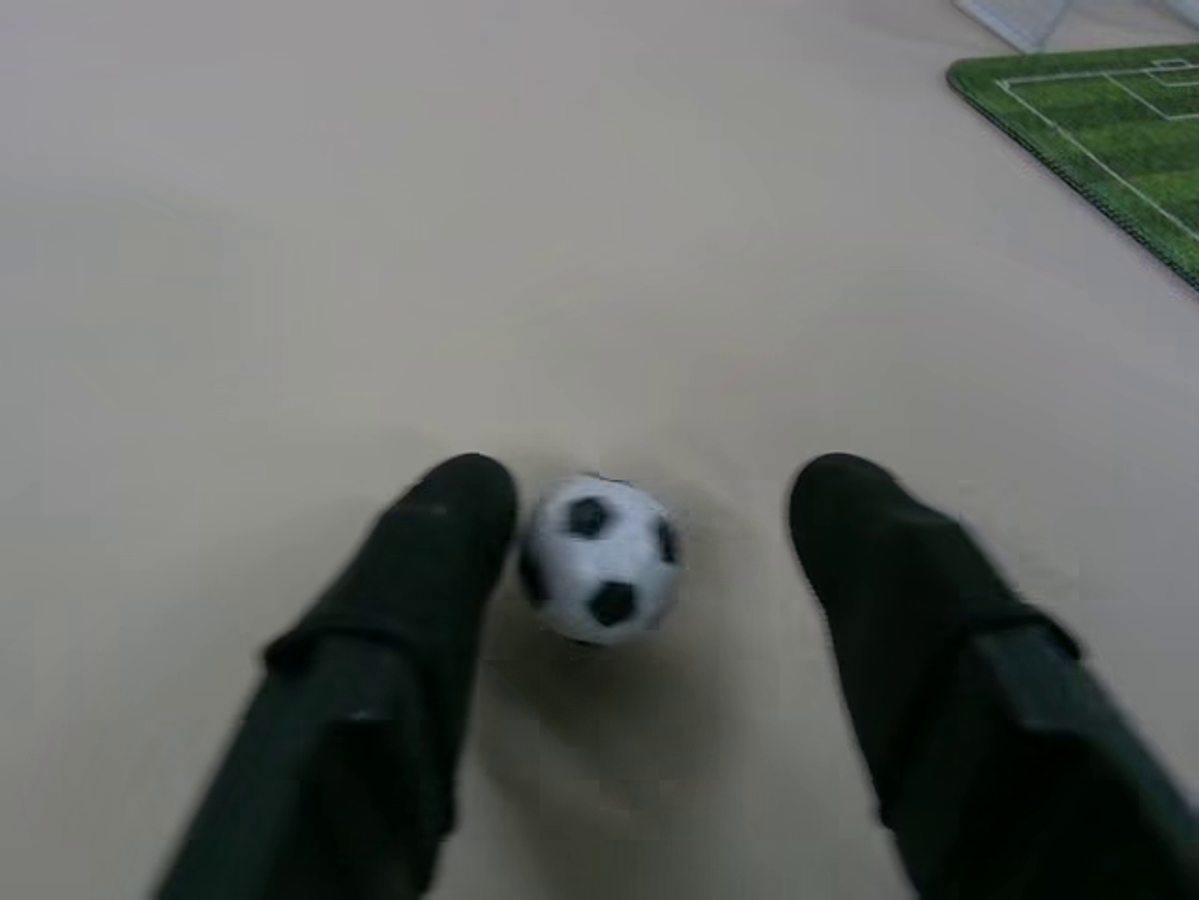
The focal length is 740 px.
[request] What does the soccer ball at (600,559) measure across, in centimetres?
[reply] 2.3 cm.
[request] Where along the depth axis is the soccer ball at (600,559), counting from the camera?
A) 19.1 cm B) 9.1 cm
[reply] B
